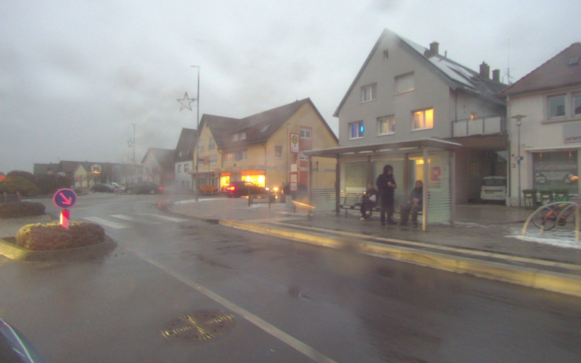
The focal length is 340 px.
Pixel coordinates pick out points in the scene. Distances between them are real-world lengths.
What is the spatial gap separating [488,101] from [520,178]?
296 inches

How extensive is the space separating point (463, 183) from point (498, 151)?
436cm

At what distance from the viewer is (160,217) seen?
46.2 ft

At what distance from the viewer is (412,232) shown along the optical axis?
9.73 m

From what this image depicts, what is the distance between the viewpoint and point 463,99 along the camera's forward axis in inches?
893

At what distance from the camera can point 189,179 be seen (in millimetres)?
63898

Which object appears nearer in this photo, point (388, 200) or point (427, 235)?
point (427, 235)

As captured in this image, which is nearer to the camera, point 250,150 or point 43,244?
point 43,244

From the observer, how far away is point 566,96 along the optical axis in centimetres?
1776

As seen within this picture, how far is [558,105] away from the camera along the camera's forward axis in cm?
2077

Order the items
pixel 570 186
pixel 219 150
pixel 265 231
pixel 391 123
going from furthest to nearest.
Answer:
pixel 219 150
pixel 391 123
pixel 570 186
pixel 265 231

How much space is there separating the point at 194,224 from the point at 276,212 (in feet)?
12.7

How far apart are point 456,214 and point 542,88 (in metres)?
13.6

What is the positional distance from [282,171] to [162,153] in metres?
46.8

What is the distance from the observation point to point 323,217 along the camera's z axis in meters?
12.7

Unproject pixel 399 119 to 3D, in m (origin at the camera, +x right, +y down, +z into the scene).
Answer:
(7.86, -4.37, 24.55)

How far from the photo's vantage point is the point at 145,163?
79.5 meters

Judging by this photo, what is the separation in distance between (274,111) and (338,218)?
38.8 meters

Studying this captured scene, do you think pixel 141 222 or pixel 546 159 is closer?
pixel 141 222

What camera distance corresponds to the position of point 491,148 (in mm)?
22835

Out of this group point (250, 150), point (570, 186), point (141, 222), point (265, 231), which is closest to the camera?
point (265, 231)

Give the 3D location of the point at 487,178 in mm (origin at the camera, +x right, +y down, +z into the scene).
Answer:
(12516, -192, 21666)

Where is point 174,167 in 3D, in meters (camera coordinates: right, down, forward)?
(-25.52, -2.93, 75.03)
